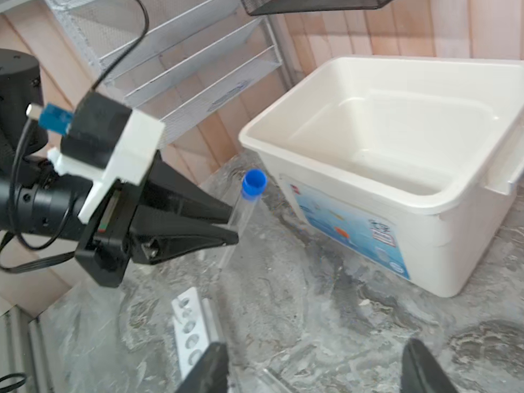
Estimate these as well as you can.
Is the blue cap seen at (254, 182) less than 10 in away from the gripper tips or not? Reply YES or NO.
YES
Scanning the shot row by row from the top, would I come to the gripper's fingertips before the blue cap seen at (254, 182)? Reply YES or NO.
NO
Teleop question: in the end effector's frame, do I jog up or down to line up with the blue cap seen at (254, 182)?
down
